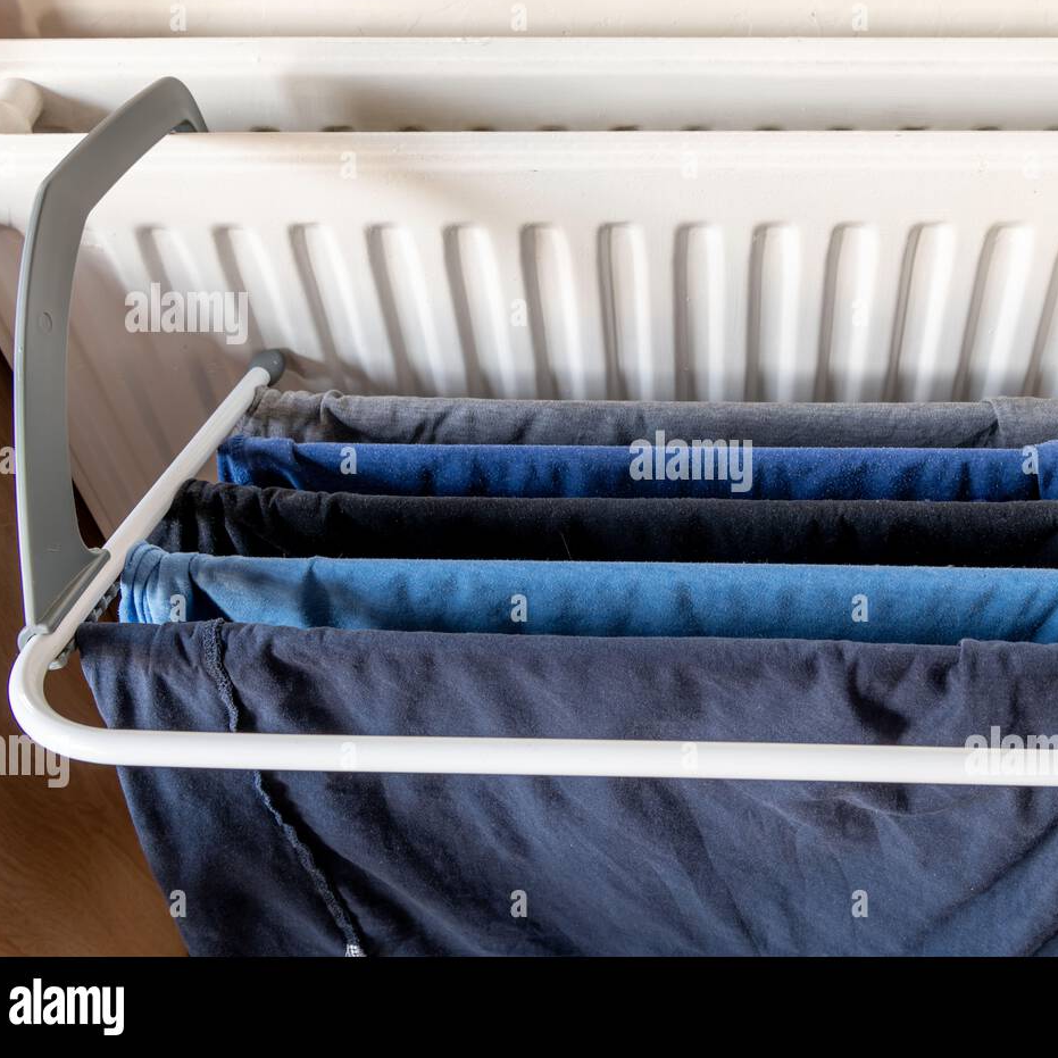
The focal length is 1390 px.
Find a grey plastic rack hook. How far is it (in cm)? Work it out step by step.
Location: (50, 344)
Edge pixels: (19, 641), (134, 96)
Size in pixels = sqrt((134 - 19)^2 + (641 - 96)^2) = 557 px
Real size ≈ 23.0 cm
Depth = focal length * real size / size in pixels = 1390 * 23.0 / 557 = 57.4 cm
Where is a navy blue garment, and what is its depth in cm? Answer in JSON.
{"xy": [697, 826], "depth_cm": 59.1}
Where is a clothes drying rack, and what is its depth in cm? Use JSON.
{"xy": [91, 574], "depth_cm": 58.0}
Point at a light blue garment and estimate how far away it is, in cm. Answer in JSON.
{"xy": [697, 599], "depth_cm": 57.0}
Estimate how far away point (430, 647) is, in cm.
54.7
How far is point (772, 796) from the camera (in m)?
0.578
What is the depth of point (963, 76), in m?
0.697
